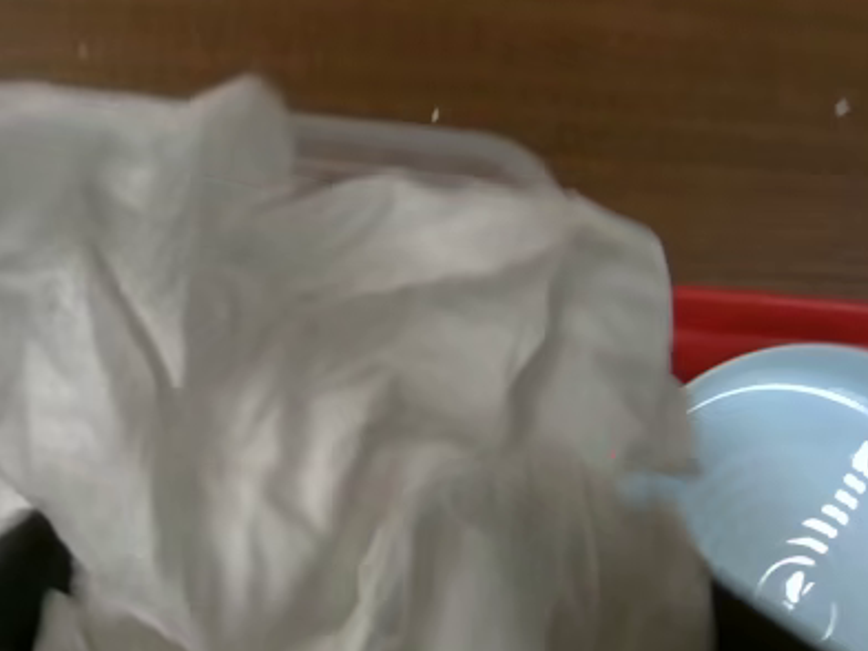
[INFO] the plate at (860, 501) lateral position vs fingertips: Right: 19.9 cm.
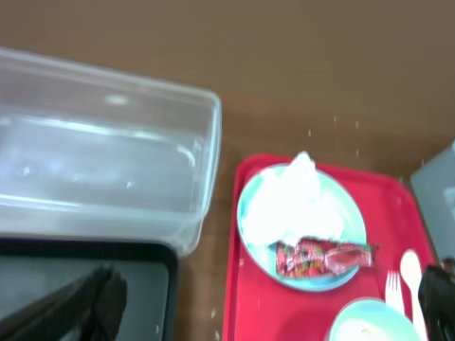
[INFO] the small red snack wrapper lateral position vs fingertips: Right: 6.1 cm.
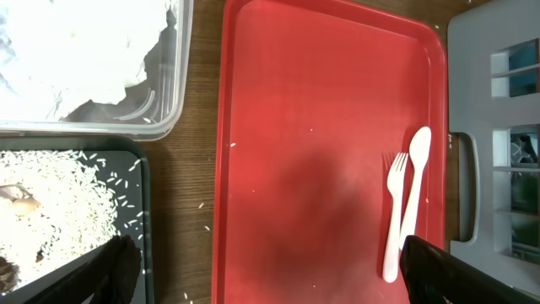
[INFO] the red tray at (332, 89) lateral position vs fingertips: Right: 7.2 cm.
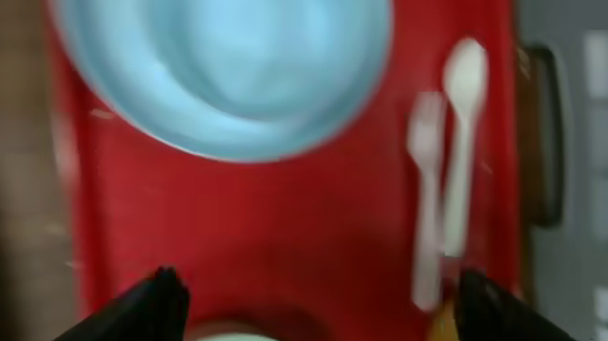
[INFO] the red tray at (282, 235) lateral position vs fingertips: Left: 2.4 cm.
